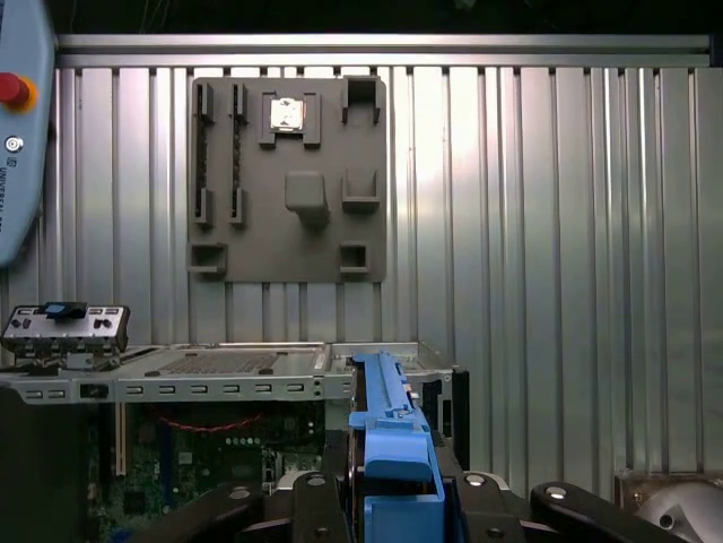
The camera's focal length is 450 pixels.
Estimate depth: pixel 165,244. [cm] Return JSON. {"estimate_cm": 47.9}
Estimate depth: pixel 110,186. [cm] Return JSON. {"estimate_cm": 47.7}
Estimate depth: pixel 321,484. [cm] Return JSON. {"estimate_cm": 11.1}
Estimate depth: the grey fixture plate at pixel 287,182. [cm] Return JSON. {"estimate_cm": 33.7}
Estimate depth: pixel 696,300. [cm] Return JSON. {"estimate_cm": 49.9}
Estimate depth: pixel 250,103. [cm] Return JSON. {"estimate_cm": 47.0}
